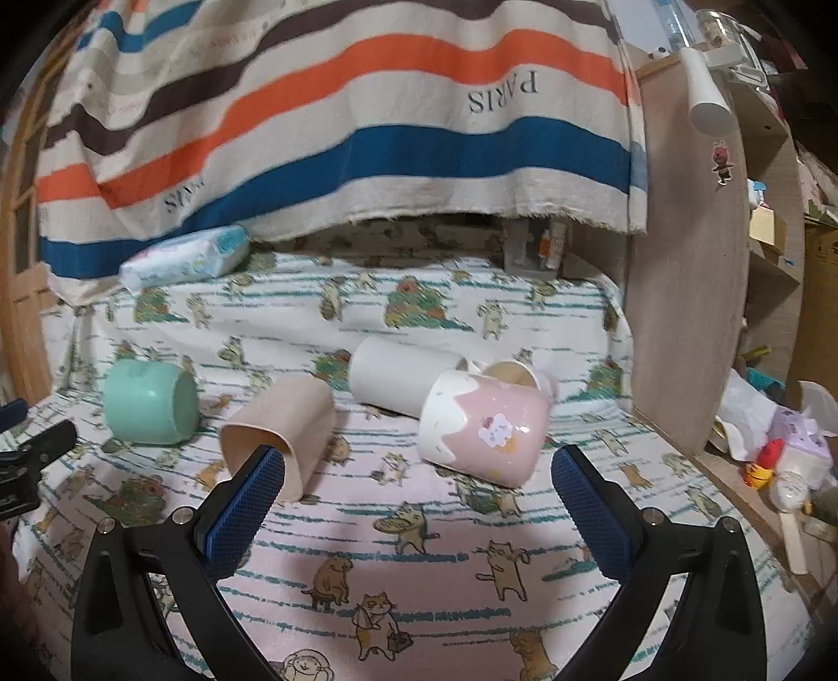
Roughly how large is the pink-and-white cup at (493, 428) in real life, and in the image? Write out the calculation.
Real span ≈ 9.2 cm
Endpoints: (423, 406), (542, 444)
Span in pixels = √((542 - 423)² + (444 - 406)²) = 125 px
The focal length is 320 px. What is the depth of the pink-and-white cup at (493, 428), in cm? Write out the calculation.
Depth = focal length × real span / span in pixels = 320 × 9.2 / 125 = 23.6 cm
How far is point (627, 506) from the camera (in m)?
0.067
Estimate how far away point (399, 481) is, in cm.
25.2
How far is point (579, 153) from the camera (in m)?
0.276
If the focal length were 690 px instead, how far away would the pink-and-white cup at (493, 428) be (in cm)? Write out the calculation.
Depth = focal length × real span / span in pixels = 690 × 9.2 / 125 = 50.8 cm
